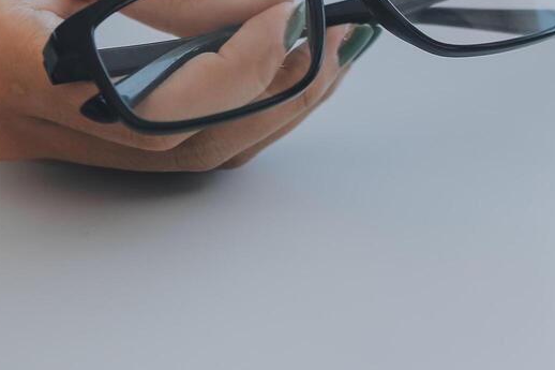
Question: If I drew a straight line from the eyeglass lens located at 208,46 to the black eyeglasses located at 289,19, how long would it be?
Answer: Looks like 22 mm.

Question: If I drew a straight line from pixel 372,129 to pixel 200,266, how long would it be?
Answer: Looks like 80 mm.

Question: If I drew a straight line from pixel 329,276 to pixel 226,34, how long would it be?
Answer: Looks like 65 mm.

Question: Tell me how far into the scene the black eyeglasses located at 289,19 sits, measured from the camera.
Answer: Around 534 mm.

Question: What depth does the camera see pixel 226,34 at?
Answer: Approximately 533 mm.

Question: What distance is pixel 372,129 from the camera at?
Answer: Looks like 598 mm.

Question: What's the z-distance of the eyeglass lens located at 208,46 from the camera?
Answer: The camera is 530 mm from the eyeglass lens located at 208,46.

Question: Where along the depth axis is pixel 329,276, counting from the camera?
Answer: That's 532 mm.

